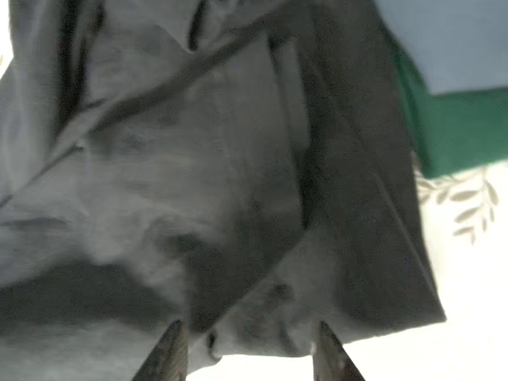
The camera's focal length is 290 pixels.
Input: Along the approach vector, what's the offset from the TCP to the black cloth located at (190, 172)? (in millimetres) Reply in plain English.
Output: Counting only the direction the gripper points, the black cloth located at (190, 172) is ahead of the jaw tips by 35 mm.
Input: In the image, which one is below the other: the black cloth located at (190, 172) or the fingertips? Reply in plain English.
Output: In the image, the fingertips are below the black cloth located at (190, 172).
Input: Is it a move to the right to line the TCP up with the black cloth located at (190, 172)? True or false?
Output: False.
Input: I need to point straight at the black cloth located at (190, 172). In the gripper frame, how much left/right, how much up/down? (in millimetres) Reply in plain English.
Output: In the gripper's frame, pointing the fingers straight at the black cloth located at (190, 172) calls for a shift of 20 mm to the left and 38 mm up.
